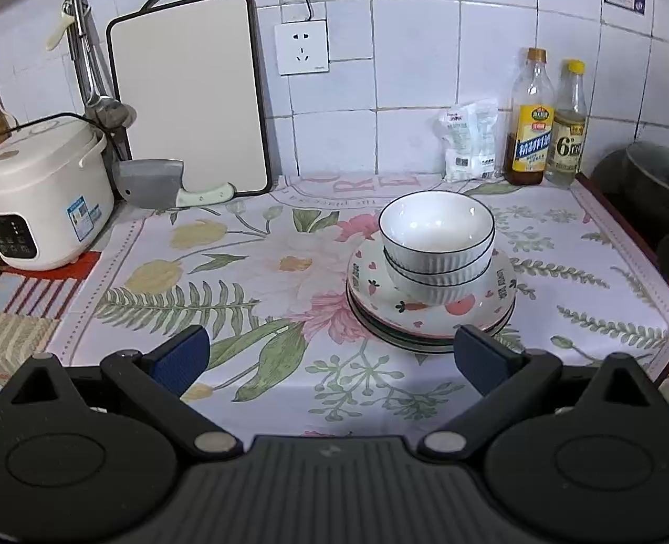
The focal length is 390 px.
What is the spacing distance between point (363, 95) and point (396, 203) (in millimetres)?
328

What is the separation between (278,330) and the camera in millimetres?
466

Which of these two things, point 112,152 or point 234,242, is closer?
point 234,242

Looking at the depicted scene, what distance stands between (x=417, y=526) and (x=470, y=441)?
2.3 centimetres

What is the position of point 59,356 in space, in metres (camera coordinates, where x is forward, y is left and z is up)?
(0.444, 0.383, -0.126)

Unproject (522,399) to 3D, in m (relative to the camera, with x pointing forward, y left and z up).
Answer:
(0.075, -0.041, -0.028)

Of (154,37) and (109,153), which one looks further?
(109,153)

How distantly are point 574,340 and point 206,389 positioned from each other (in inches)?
16.79

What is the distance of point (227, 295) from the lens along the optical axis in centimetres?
52.1

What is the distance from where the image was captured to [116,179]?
690 mm

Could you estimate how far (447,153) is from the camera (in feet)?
2.246

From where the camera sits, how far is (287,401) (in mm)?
399

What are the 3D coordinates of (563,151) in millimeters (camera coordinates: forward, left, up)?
(638, -442, 223)

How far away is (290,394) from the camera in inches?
15.63

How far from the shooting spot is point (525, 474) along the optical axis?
0.174 feet

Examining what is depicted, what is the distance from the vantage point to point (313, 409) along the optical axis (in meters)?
0.402

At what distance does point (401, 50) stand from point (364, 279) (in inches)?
16.28

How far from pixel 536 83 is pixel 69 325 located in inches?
34.34

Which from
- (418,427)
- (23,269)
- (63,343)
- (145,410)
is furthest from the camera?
(23,269)

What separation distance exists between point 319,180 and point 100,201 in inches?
16.76

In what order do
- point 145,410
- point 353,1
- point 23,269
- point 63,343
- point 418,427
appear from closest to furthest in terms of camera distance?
1. point 145,410
2. point 418,427
3. point 63,343
4. point 353,1
5. point 23,269

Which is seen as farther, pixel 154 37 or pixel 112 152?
pixel 112 152

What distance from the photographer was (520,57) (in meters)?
0.582
